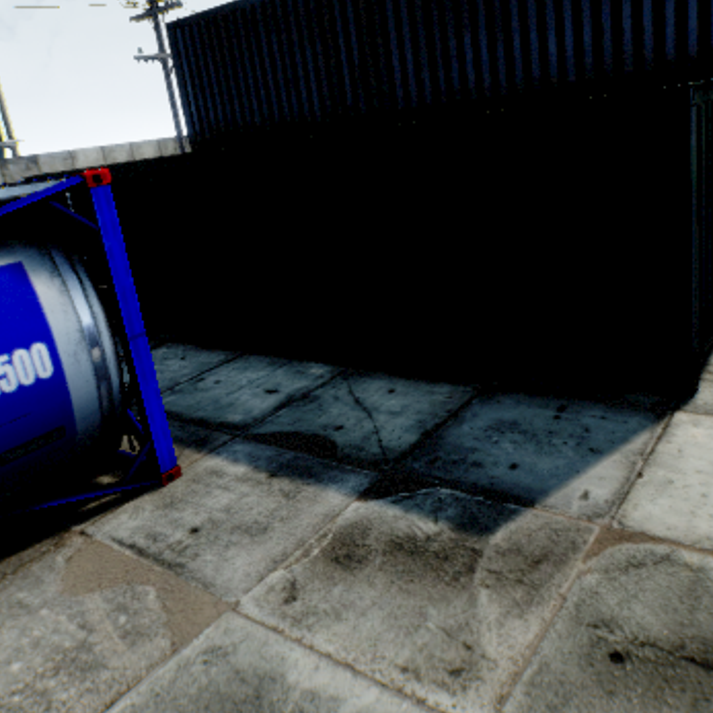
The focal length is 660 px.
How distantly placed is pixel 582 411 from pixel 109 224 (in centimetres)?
485

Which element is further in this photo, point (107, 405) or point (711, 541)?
point (107, 405)

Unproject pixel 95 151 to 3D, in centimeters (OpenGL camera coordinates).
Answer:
(-931, 739, -2312)

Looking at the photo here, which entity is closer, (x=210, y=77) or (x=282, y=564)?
(x=282, y=564)

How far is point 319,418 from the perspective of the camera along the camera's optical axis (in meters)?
7.46

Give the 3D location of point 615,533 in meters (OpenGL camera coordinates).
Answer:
(1.88, -1.26, -4.85)

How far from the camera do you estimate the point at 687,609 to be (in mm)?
4093

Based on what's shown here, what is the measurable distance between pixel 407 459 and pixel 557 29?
25.0 ft

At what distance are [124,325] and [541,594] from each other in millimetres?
4091

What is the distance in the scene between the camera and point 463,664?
398cm

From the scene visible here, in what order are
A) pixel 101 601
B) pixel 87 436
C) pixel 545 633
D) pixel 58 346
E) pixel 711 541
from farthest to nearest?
pixel 87 436
pixel 58 346
pixel 101 601
pixel 711 541
pixel 545 633

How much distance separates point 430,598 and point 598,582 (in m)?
1.11

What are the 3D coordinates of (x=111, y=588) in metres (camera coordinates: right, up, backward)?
(-1.84, -1.73, -5.16)

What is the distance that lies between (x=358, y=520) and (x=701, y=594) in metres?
2.50

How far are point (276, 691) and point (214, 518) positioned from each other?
6.75ft

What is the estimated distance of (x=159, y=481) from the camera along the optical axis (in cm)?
652

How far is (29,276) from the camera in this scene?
5.43 metres

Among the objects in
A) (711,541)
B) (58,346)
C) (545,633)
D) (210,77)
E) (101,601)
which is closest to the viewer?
(545,633)

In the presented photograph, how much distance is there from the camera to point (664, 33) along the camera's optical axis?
9.11 metres

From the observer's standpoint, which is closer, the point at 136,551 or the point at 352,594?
the point at 352,594

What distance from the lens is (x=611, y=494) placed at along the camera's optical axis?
5291 mm

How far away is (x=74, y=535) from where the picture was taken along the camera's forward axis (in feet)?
19.5

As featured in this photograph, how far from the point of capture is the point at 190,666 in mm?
4300
